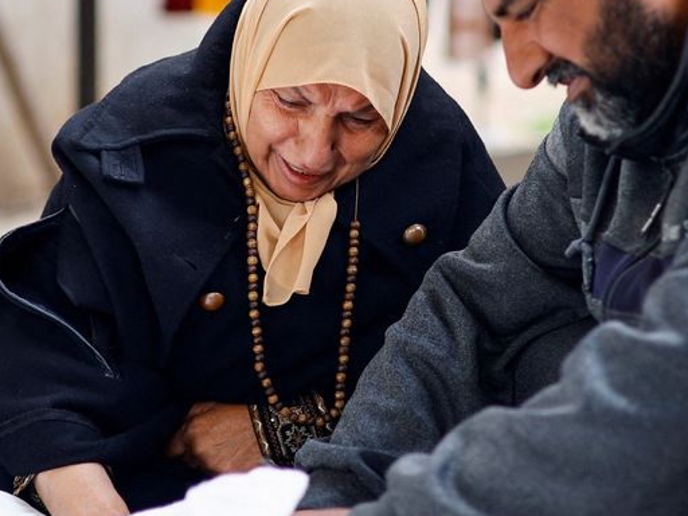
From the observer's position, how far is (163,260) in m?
2.27

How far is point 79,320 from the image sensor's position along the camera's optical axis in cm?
228

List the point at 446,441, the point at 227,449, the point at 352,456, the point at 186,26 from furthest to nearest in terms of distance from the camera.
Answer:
the point at 186,26, the point at 227,449, the point at 352,456, the point at 446,441

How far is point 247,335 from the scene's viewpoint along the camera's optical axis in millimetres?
2349

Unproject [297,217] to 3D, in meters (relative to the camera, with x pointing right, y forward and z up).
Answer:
(-0.07, 2.32, 0.06)

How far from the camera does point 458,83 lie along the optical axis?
35.3ft

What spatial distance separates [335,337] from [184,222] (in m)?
0.29

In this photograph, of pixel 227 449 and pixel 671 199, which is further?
pixel 227 449

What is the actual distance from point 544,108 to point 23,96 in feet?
13.5

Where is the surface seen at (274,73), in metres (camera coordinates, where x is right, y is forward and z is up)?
(-0.10, 2.23, 0.27)

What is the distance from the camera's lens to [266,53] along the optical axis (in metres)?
2.22

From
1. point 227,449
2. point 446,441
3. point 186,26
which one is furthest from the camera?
point 186,26

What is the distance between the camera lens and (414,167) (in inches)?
94.1

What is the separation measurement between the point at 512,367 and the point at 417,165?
15.3 inches

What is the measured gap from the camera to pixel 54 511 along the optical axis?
2133mm

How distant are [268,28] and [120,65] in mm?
6649

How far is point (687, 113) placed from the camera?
66.7 inches

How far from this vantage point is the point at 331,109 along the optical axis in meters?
2.23

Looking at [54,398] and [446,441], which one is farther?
[54,398]

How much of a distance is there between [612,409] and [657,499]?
10 centimetres

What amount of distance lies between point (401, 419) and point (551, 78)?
1.79ft

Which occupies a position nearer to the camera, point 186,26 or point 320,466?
point 320,466

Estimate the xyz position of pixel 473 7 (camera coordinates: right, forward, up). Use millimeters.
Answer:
(648, 7753, 1254)
